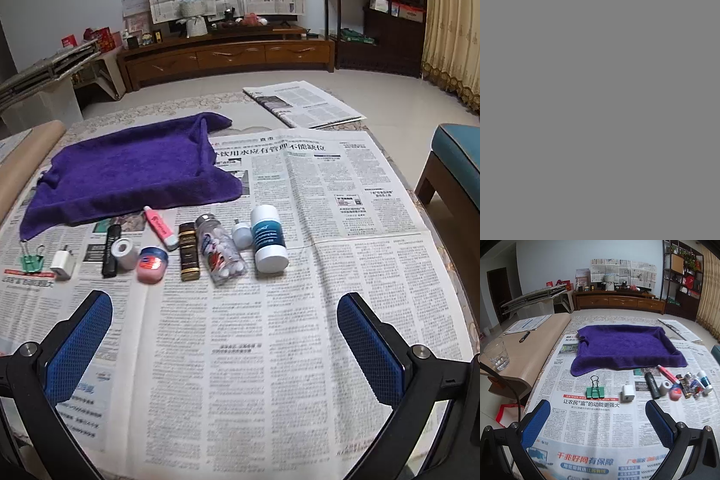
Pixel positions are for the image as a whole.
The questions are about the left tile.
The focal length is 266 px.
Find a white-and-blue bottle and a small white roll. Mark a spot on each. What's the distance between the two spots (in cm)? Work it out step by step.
White-and-blue bottle: at (269, 240), depth ≈ 28.0 cm
Small white roll: at (124, 253), depth ≈ 29.7 cm
Difference in the image plane ≈ 16.7 cm
Depth difference = 29.7 − 28.0 = 1.7 cm
Total distance = √(difference in the image plane² + depth difference²) = √(16.7² + 1.7²) = 16.8 cm
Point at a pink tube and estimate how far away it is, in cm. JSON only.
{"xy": [160, 227], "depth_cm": 34.2}
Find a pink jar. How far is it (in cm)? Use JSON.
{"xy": [152, 264], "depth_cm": 29.5}
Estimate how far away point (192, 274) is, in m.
0.293
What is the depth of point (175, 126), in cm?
50.3
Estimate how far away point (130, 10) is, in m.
1.817
